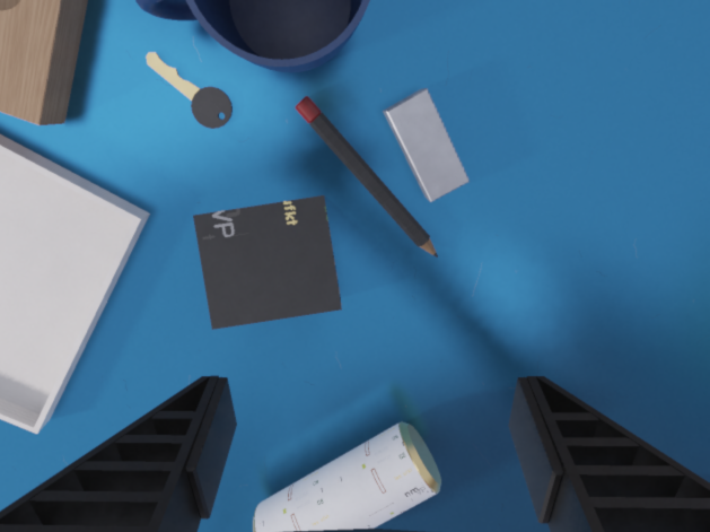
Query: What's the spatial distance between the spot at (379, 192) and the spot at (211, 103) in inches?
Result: 4in
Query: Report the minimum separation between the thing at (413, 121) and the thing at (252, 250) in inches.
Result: 2in
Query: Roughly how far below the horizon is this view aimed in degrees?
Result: 72 degrees
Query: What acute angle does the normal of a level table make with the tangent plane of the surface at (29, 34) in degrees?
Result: 90 degrees
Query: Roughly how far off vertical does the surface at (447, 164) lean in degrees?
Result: 90 degrees
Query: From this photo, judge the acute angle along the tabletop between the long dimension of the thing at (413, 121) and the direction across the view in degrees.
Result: 62 degrees
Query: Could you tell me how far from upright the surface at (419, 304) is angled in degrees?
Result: 90 degrees
